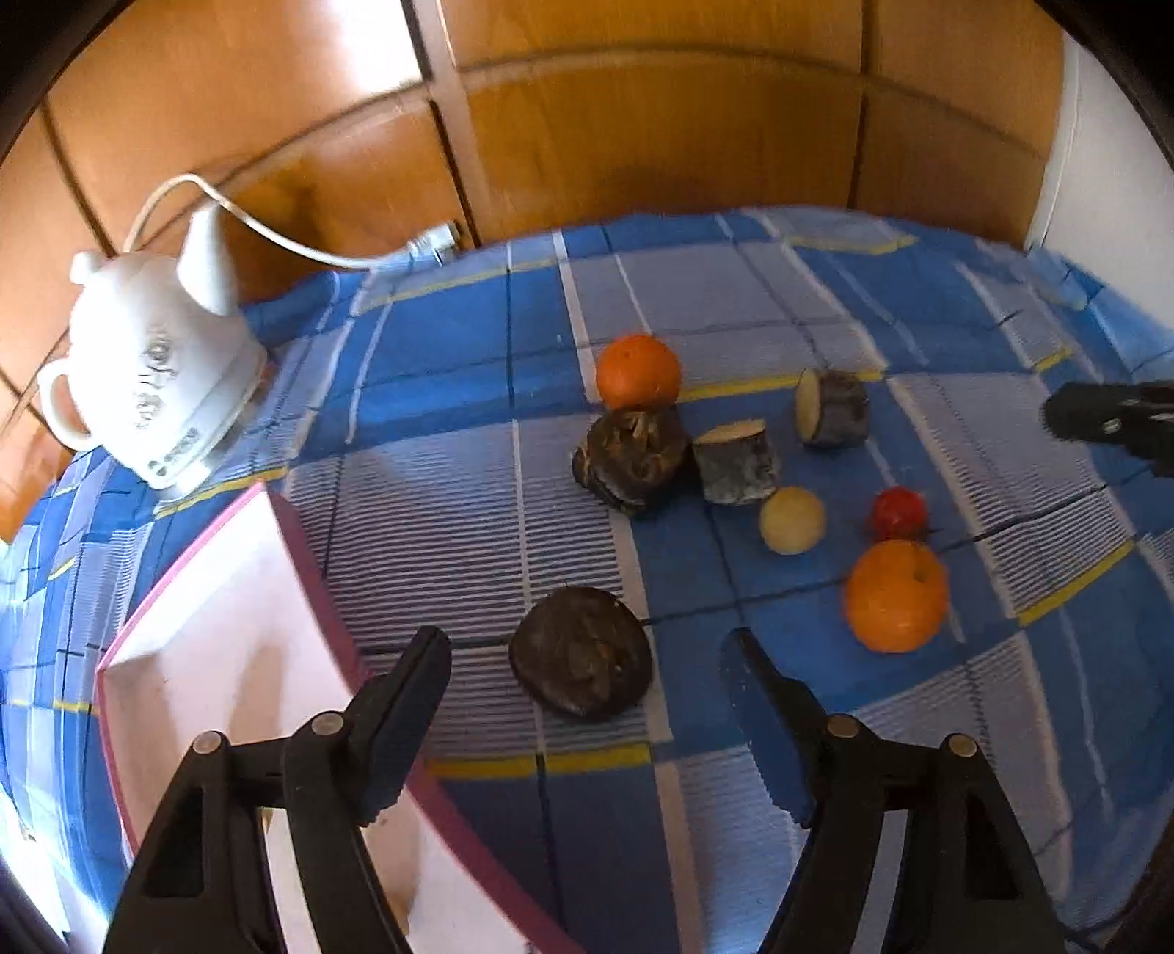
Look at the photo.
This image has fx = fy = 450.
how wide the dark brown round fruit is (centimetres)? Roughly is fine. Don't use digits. Five centimetres.
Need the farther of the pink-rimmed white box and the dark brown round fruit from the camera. The pink-rimmed white box.
